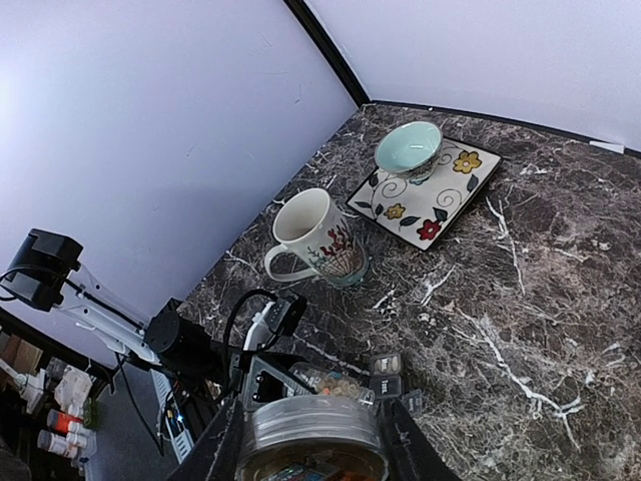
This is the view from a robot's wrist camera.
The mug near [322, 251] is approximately 12cm in width.
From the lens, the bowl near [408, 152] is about 56cm away.
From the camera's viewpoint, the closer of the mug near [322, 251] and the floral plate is the mug.
